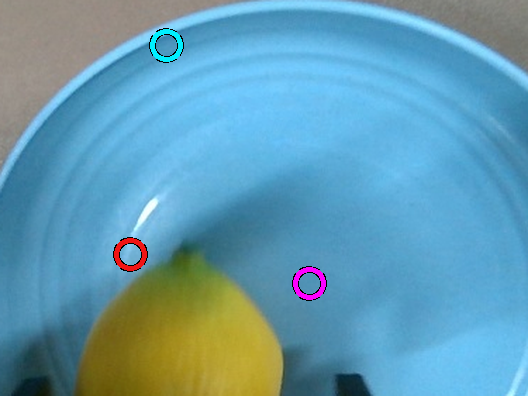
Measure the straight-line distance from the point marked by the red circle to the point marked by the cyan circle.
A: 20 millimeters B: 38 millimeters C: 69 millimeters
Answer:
C
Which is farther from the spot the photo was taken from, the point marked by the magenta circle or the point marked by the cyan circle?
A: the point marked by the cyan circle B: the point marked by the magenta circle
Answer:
B
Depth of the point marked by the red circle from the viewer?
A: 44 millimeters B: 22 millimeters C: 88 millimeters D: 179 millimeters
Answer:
D
